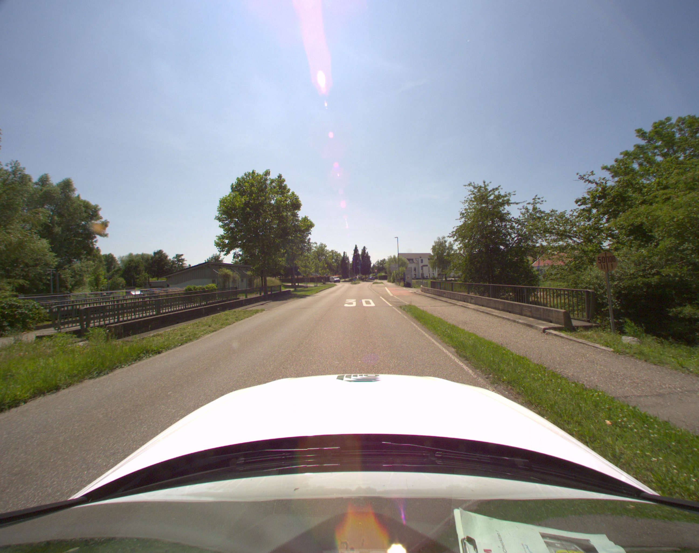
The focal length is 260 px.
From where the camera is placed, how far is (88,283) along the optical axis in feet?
111

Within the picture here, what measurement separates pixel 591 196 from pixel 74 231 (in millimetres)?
48349

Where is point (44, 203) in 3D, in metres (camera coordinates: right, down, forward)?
(-34.46, -7.81, 29.09)

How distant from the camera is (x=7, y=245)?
57.3ft

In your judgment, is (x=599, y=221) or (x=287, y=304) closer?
(x=599, y=221)

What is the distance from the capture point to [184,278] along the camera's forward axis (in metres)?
31.0

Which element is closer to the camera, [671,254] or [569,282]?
[671,254]

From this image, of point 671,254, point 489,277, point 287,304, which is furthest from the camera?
point 489,277

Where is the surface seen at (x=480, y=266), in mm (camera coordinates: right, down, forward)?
(9639, -635, 19992)

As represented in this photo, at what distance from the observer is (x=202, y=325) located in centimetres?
889

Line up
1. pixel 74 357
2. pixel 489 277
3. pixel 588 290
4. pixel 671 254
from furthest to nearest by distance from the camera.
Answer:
1. pixel 489 277
2. pixel 588 290
3. pixel 671 254
4. pixel 74 357

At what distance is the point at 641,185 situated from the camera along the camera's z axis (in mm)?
8633

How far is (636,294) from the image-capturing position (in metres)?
7.24

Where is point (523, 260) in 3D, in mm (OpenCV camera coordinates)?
(12642, -1082, 19539)

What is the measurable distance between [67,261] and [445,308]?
43.8 metres

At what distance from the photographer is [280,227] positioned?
93.7ft

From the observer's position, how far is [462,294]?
13728mm

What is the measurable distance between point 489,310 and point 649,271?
14.3ft

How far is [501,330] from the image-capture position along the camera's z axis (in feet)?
24.0

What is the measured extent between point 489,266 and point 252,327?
19.4m

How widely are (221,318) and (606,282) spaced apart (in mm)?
12807

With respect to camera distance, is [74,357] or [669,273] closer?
[74,357]

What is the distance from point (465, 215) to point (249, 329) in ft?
69.8
